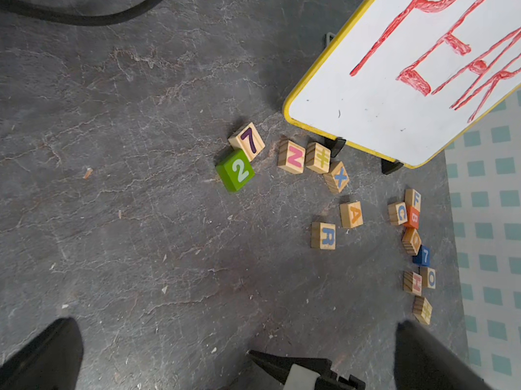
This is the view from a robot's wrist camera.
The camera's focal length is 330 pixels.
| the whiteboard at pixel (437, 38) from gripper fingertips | 15 inches |
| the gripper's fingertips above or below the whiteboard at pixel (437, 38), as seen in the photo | below |
